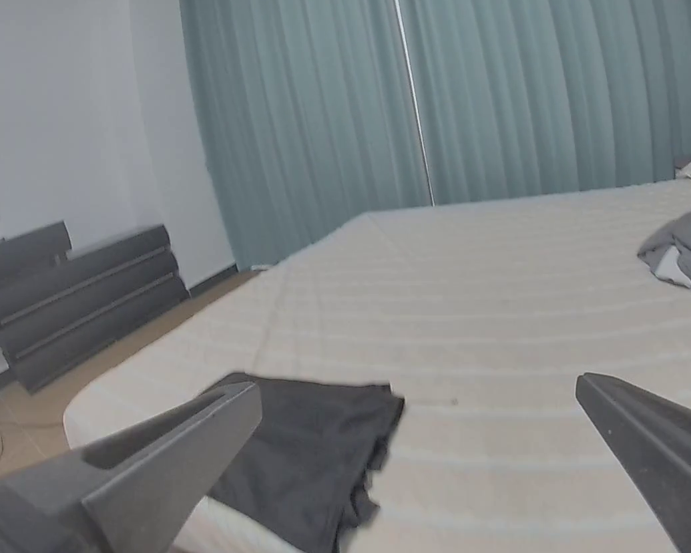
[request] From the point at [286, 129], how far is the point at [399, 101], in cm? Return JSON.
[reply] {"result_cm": 75.7}
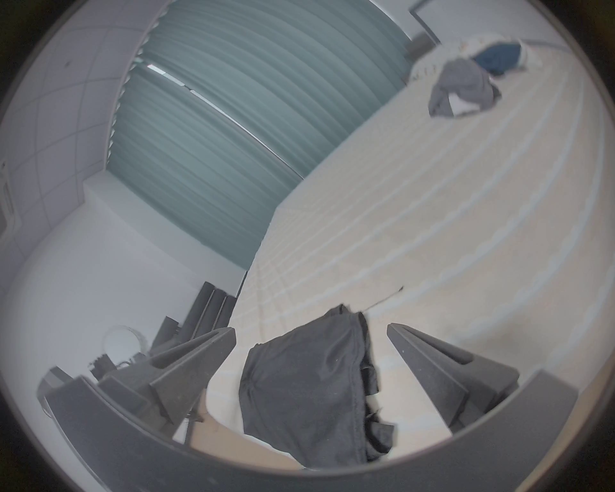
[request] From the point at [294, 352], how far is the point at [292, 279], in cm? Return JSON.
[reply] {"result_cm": 22.5}
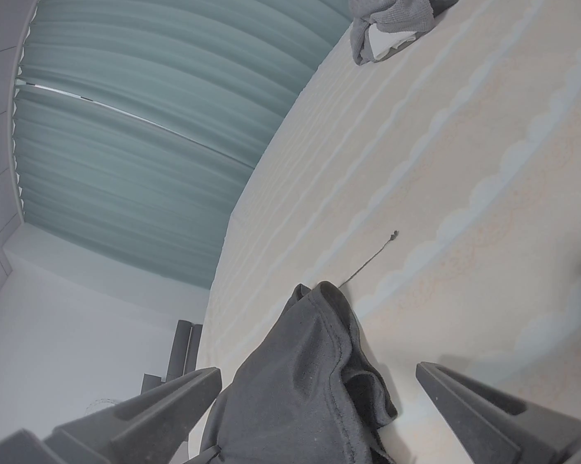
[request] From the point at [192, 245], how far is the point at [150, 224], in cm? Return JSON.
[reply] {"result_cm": 45.0}
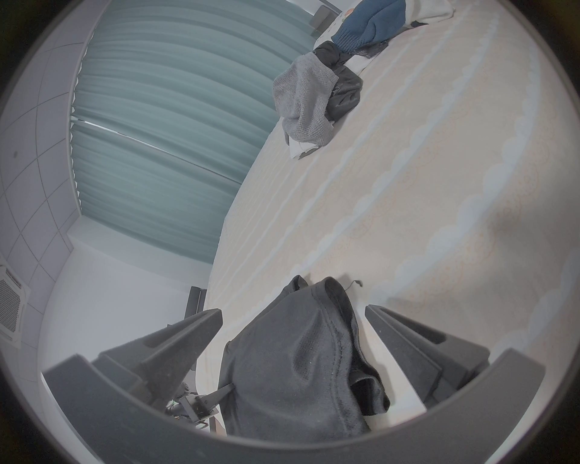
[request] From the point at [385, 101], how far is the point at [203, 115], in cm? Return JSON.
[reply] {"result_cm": 149.3}
